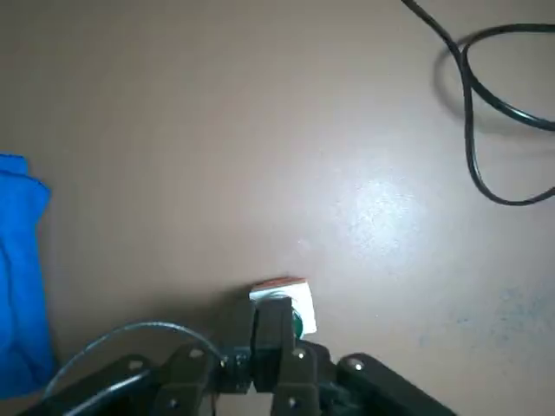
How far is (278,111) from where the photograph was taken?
0.25 metres

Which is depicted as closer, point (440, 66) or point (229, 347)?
point (229, 347)

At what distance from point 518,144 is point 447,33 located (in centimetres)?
9.6

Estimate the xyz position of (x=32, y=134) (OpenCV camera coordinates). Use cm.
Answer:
(-19.0, -5.9, 25.5)

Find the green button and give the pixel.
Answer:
(298,328)

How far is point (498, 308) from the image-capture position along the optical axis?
241 millimetres

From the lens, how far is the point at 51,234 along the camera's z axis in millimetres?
254

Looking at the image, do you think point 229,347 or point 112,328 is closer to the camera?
point 229,347

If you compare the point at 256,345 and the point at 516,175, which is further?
the point at 516,175

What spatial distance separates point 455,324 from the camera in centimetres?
24.2

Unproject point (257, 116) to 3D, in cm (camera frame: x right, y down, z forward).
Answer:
(-1.6, -7.0, 24.8)

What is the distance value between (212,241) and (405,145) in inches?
6.25

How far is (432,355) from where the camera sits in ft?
0.80

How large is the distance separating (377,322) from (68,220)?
0.24 metres

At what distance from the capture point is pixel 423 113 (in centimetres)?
24.4

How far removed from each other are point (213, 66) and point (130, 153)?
0.298 ft

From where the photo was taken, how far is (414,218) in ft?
0.80

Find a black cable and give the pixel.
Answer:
[469, 114]

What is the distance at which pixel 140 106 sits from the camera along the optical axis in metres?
0.25
